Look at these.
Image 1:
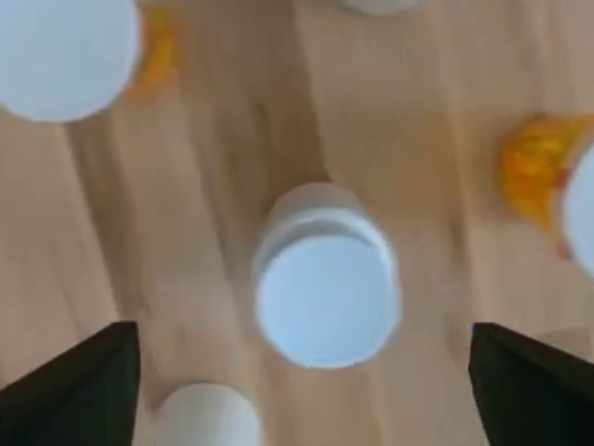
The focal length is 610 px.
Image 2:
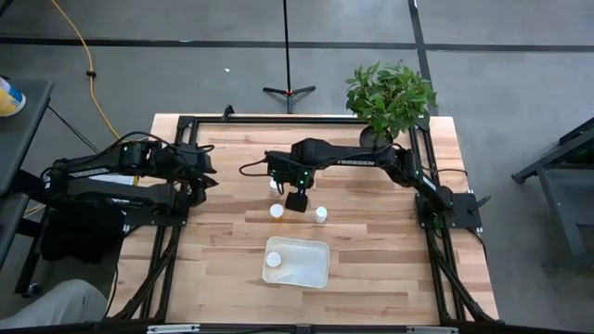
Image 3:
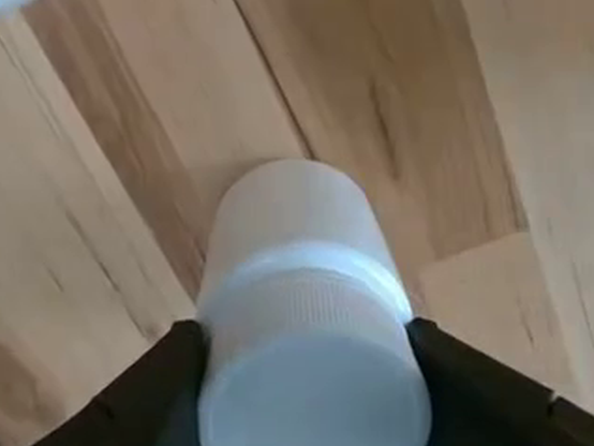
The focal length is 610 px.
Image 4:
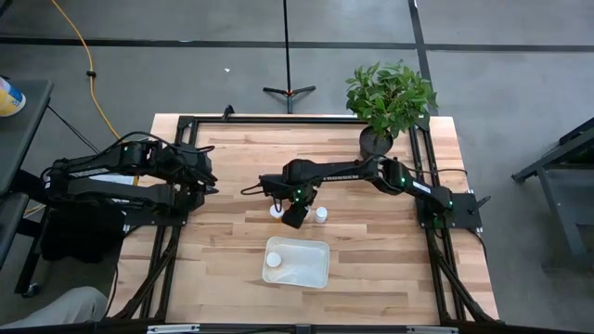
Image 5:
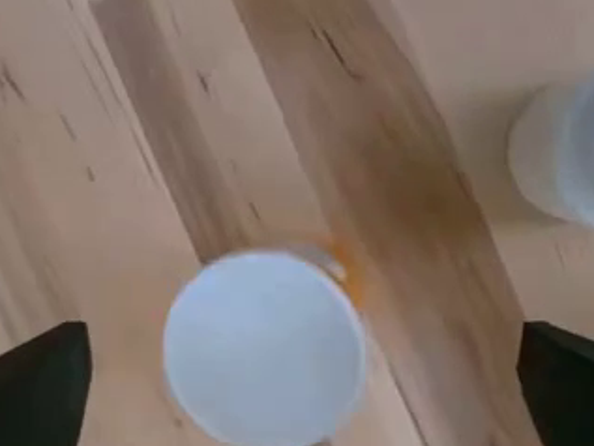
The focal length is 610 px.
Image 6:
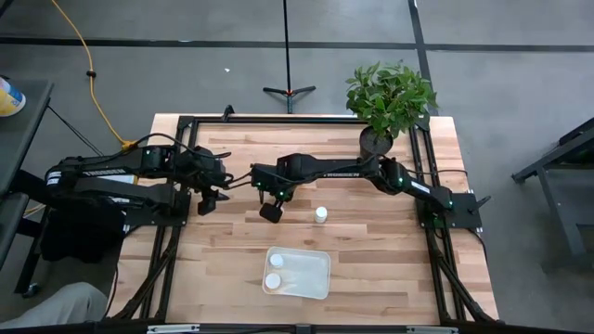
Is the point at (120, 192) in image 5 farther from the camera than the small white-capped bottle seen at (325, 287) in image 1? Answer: yes
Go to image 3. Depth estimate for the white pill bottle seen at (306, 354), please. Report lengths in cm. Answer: 8.6 centimeters
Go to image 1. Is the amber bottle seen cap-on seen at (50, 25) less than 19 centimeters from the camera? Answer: yes
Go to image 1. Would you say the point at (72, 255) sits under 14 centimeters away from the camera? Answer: no
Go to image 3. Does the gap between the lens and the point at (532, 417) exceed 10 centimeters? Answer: no
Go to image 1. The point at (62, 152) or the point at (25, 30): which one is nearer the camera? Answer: the point at (25, 30)
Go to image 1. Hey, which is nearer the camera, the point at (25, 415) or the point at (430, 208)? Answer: the point at (25, 415)
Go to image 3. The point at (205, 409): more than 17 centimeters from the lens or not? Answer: no
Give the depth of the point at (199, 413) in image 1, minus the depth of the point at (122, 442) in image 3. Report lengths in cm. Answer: 15.1 centimeters
